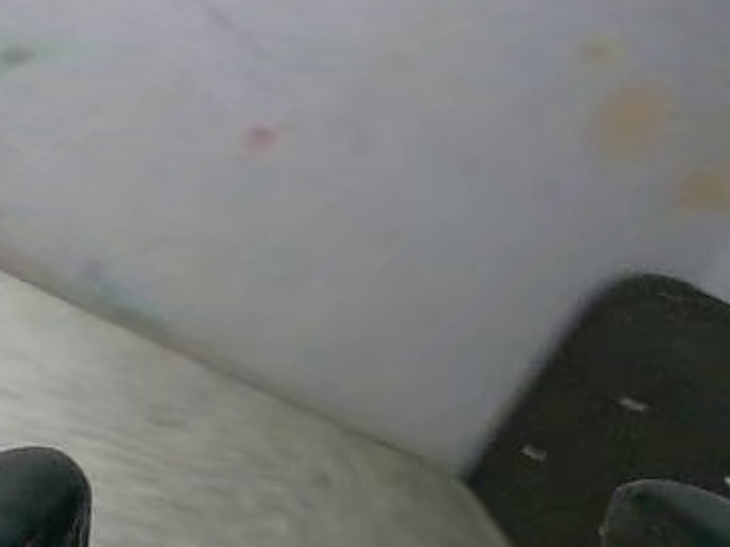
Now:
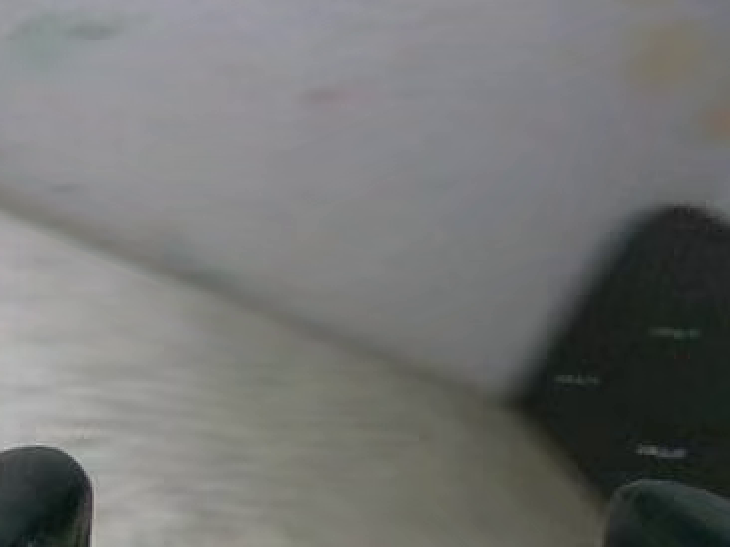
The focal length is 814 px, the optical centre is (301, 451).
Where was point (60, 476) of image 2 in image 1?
on the gripper
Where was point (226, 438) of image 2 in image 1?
hidden
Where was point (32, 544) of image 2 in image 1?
on the gripper
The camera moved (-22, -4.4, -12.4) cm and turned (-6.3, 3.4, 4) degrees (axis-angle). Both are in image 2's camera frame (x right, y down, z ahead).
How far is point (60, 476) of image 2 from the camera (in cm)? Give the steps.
Match in image 1: it moves with the camera, so can't triangulate
Depth ≈ 9.2 cm
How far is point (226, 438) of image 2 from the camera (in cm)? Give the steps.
Match in image 1: hidden, so can't triangulate
Depth ≈ 99.6 cm
